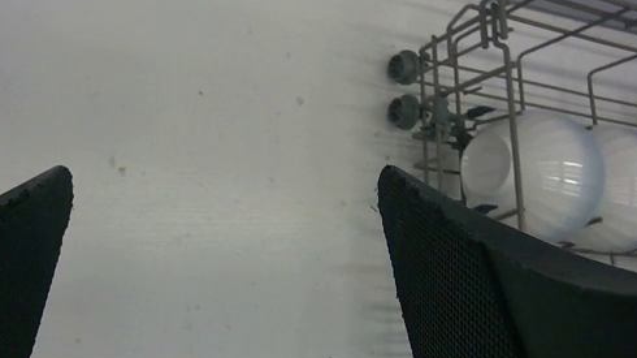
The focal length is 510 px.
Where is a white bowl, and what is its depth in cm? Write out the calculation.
Position in the image: (624, 228)
Endpoints: (612, 251), (633, 132)
Apparent size = sqrt((633 - 612)^2 + (251 - 132)^2) = 121 px
True size ≈ 10.6 cm
Depth = focal length * true size / apparent size = 510 * 10.6 / 121 = 44.7 cm
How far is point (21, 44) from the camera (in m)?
0.42
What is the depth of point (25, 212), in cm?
11.8
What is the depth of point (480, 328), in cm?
8.7
